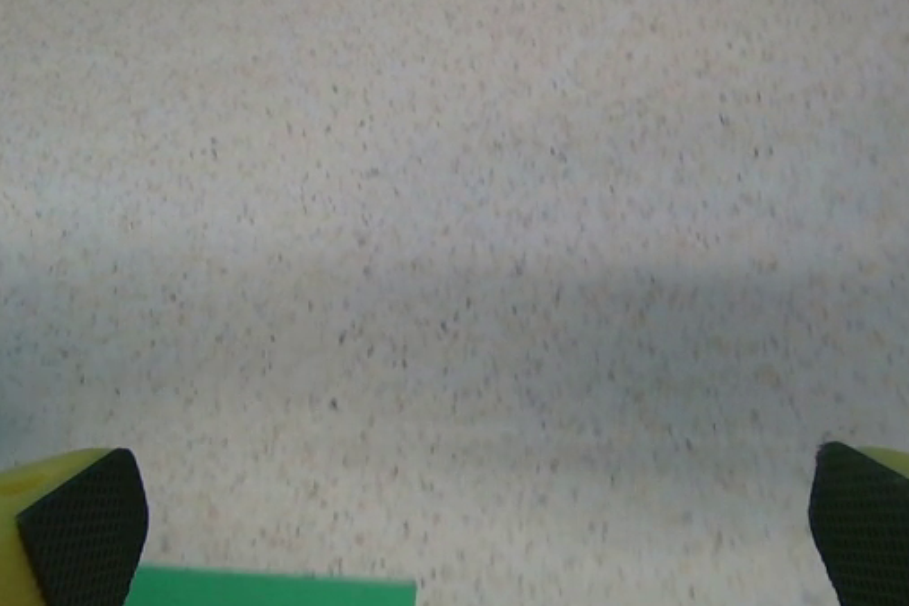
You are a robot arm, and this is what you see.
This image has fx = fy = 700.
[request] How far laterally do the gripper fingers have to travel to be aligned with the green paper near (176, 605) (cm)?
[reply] left 11.6
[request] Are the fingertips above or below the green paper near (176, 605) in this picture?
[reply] above
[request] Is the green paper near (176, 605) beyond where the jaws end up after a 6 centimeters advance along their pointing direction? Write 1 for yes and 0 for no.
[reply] 1
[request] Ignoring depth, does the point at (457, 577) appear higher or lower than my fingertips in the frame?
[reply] lower
